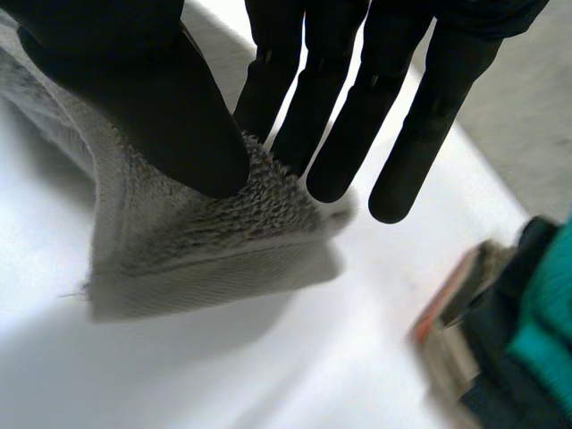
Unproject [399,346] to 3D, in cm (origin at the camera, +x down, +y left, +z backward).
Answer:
(11.7, -10.1, -30.4)

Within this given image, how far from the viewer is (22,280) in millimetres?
186

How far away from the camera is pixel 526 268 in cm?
28.2

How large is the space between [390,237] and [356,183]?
67 mm

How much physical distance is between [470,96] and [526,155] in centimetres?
13.4

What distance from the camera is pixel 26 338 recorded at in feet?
0.58

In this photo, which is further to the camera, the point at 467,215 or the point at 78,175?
the point at 467,215

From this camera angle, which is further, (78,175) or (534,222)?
(534,222)

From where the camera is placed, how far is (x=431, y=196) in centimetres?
45.1

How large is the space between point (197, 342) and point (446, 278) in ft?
0.94

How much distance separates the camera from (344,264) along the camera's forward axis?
1.034 feet

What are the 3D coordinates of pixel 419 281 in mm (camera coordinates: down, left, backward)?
(72, -139, -358)

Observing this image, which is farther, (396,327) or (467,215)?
(467,215)

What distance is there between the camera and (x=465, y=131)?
0.63 meters

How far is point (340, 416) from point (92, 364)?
0.545ft

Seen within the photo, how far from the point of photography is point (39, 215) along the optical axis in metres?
0.20

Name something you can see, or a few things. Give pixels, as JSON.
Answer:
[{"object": "towel", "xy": [206, 231]}]

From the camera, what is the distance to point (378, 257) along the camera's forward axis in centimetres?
34.2
